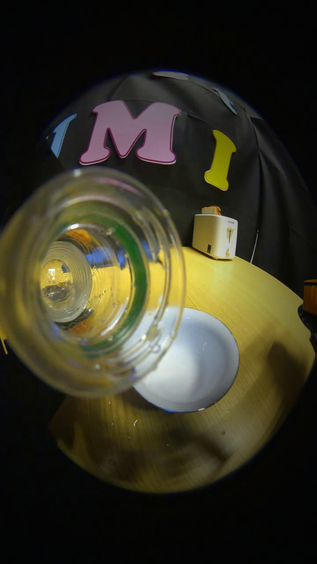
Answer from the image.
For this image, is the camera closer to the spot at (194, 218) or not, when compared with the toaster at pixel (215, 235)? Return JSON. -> {"estimate": false}
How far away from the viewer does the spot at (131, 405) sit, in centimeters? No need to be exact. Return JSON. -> {"estimate_cm": 10}
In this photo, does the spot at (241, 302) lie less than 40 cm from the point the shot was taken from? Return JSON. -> {"estimate": true}
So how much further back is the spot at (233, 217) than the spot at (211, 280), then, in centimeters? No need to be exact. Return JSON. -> {"estimate_cm": 26}
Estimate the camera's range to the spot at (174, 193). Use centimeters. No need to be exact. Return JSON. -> {"estimate_cm": 48}
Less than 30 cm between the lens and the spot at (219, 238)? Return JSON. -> {"estimate": false}
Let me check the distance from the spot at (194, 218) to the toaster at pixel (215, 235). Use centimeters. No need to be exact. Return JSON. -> {"estimate_cm": 17}
